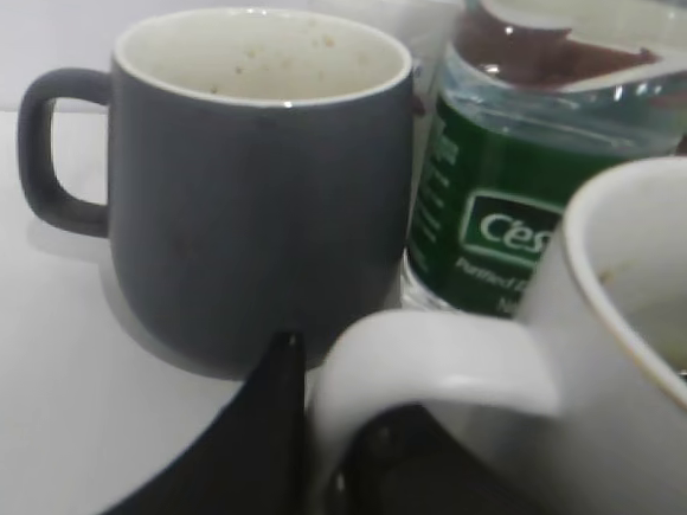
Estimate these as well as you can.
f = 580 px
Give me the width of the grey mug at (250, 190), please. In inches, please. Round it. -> 5 inches
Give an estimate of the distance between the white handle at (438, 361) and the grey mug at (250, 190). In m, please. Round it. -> 0.07 metres
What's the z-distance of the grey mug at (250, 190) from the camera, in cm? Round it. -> 13 centimetres
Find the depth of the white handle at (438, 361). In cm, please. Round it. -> 8 centimetres
